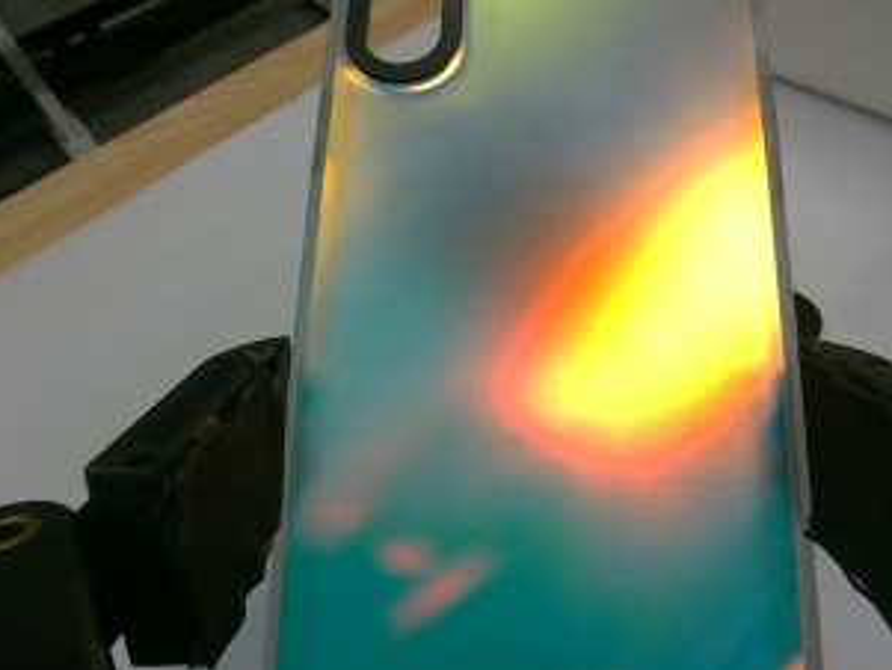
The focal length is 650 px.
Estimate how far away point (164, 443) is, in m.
0.07
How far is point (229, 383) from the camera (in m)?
0.08
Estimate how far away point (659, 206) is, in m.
0.09
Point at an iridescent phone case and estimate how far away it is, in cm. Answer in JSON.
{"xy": [543, 549], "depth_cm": 7.9}
